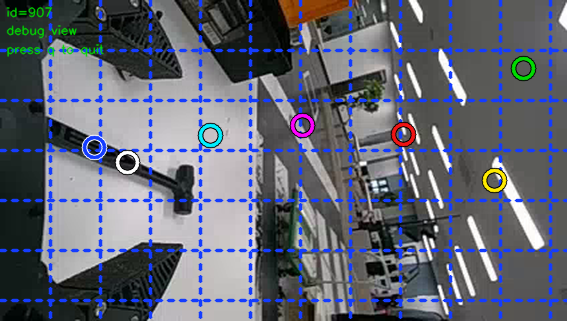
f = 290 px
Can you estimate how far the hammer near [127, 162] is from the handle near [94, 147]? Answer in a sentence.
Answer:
In the real scene, the handle near [94, 147] and the hammer near [127, 162] are separated by 0.04 meters, point to point.
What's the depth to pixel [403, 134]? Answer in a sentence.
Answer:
The range from the camera to pixel [403, 134] is 11.17 meters.
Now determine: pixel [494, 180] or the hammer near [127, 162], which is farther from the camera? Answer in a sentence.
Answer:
Between pixel [494, 180] and the hammer near [127, 162], the more distant from the lens is pixel [494, 180].
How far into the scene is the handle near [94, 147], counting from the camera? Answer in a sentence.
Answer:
Seen from the camera, the handle near [94, 147] lies at a depth of 0.29 meters.
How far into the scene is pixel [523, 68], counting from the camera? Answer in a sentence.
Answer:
The photo places pixel [523, 68] at a depth of 3.13 meters.
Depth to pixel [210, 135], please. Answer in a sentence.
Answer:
The photo places pixel [210, 135] at a depth of 0.54 meters.
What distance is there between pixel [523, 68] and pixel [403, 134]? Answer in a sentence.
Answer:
Going straight from pixel [523, 68] to pixel [403, 134] covers 8.26 meters.
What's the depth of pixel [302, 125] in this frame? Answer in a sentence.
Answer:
The distance from the camera to pixel [302, 125] is 5.23 meters.
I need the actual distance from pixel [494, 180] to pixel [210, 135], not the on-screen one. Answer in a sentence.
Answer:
The 3D distance between pixel [494, 180] and pixel [210, 135] comes to 5.24 meters.
